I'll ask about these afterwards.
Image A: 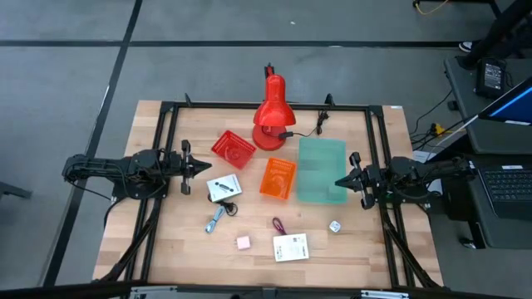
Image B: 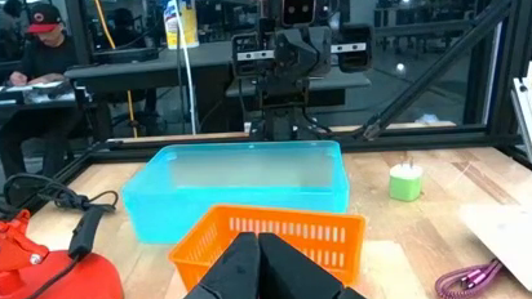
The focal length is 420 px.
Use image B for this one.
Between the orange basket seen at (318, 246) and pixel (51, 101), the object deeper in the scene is pixel (51, 101).
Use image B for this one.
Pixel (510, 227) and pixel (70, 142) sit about 2462 mm from each other.
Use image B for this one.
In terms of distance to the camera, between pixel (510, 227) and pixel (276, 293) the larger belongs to pixel (510, 227).
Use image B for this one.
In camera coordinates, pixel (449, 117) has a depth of 821 mm.
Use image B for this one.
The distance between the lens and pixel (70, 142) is 2428 mm.
